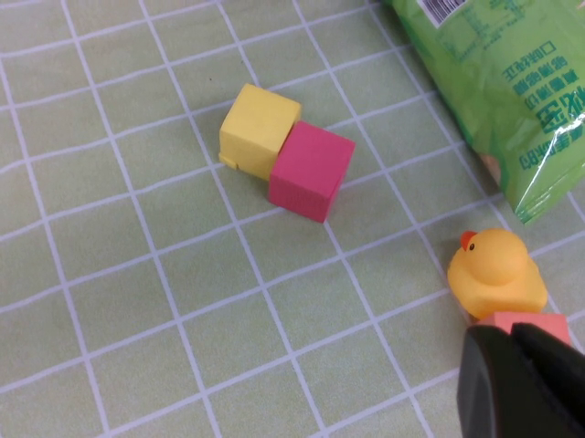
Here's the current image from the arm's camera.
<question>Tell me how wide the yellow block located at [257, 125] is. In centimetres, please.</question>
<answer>~3.5 cm.</answer>
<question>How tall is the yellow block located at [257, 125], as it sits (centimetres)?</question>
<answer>~3.8 cm.</answer>
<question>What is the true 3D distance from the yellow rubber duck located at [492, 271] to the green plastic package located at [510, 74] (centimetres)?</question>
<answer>~11.5 cm.</answer>
